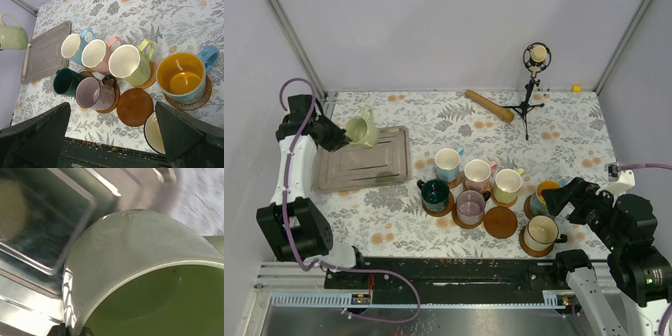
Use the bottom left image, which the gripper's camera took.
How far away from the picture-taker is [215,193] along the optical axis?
0.445m

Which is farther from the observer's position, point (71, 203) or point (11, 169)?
point (71, 203)

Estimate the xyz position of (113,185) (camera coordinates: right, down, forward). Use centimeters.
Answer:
(0.0, -6.8, 35.1)

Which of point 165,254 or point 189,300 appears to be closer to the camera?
point 165,254

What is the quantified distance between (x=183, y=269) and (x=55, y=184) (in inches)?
6.48

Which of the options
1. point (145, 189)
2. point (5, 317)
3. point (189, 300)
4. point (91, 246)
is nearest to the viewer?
point (91, 246)

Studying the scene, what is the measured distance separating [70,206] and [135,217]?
6.83 inches

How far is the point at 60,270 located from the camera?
0.340 meters

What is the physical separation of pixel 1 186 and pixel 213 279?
7.76 inches

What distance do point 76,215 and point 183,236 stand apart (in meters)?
0.202

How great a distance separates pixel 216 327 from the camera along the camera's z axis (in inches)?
6.78

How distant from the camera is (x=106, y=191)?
13.72 inches

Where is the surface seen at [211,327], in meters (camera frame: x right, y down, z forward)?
(0.051, 0.039, 0.174)

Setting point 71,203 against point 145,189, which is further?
point 145,189

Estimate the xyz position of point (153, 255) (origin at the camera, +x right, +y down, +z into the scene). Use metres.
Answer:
(0.015, 0.002, 0.129)

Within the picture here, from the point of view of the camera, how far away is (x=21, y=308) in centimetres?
32.4

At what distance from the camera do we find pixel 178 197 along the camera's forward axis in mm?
410

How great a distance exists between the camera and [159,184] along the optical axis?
15.19 inches

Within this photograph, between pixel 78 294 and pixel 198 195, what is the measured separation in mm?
328

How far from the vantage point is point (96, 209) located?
347 millimetres

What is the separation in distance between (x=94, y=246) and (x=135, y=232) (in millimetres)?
20

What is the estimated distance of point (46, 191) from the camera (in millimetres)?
311

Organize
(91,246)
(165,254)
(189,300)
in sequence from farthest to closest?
(189,300)
(91,246)
(165,254)
